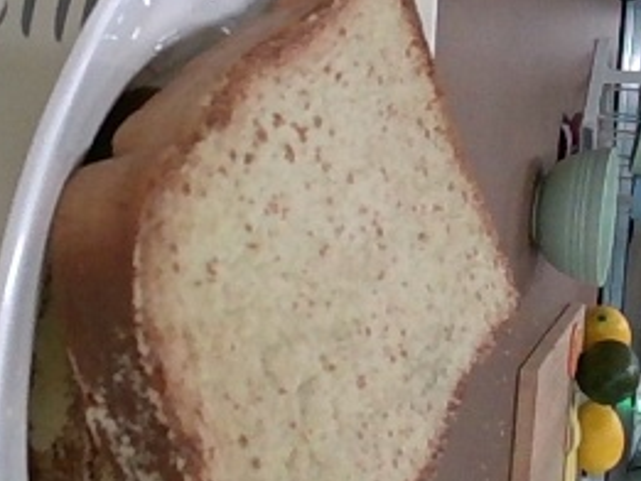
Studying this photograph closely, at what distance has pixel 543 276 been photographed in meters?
0.917

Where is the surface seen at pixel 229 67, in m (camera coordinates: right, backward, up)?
(-0.018, -0.185, 0.034)

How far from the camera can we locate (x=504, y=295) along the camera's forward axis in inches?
10.80

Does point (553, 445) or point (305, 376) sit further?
point (553, 445)

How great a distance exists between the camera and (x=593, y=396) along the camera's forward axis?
1.094 meters

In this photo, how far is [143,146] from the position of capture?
170 mm

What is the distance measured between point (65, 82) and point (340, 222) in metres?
0.076

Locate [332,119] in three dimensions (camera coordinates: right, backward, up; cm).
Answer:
(0.2, -20.8, 2.6)

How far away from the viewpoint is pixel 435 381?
236mm

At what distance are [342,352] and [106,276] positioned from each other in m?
0.064

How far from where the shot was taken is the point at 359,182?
0.215m

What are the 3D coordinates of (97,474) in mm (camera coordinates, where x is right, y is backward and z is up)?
(-43, -179, -45)

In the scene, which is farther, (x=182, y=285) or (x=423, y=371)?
(x=423, y=371)

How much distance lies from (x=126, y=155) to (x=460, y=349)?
11.3 cm

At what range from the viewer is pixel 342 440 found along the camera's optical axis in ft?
0.653

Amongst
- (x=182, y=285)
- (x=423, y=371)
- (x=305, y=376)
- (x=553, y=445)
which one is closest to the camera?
(x=182, y=285)

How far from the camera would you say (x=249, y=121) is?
0.182m

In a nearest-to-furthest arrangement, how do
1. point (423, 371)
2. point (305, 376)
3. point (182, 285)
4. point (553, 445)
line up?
point (182, 285)
point (305, 376)
point (423, 371)
point (553, 445)

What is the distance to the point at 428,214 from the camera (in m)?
0.241

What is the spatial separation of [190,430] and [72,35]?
0.304 ft

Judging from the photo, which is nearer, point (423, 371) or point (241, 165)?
point (241, 165)

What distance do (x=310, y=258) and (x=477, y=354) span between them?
79mm

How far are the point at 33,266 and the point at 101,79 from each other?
0.036m
